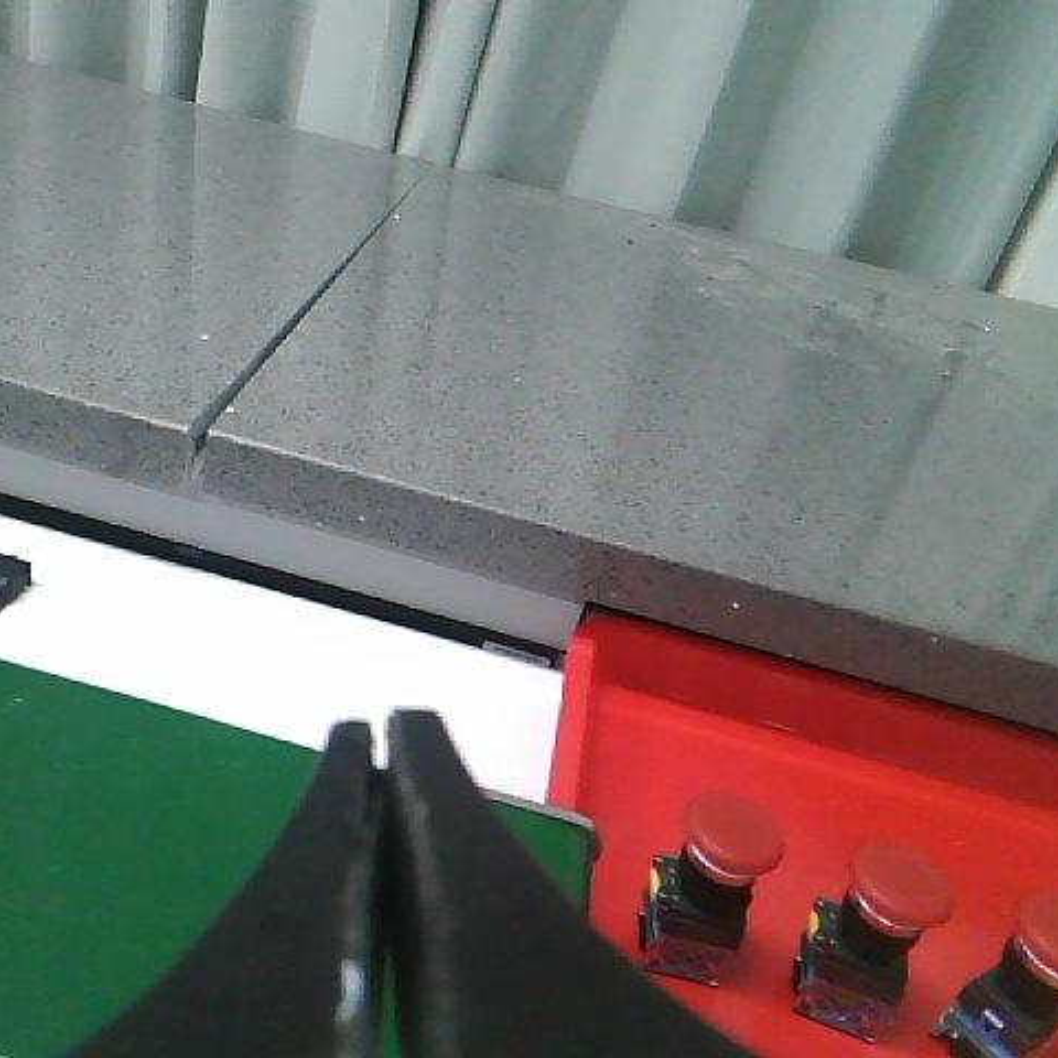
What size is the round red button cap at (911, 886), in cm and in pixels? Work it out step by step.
Physical size ≈ 3.8 cm
Edge pixels: (851, 886), (951, 886)
Size in pixels = 951 - 851 = 100 px
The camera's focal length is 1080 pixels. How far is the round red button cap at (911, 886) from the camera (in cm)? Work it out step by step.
Depth = focal length * physical size / size in pixels = 1080 * 3.8 / 100 = 41.0 cm
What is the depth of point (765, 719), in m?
0.583
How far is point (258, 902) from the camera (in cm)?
7.8
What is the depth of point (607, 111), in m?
1.084
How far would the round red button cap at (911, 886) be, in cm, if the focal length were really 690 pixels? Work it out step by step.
Depth = focal length * physical size / size in pixels = 690 * 3.8 / 100 = 26.2 cm
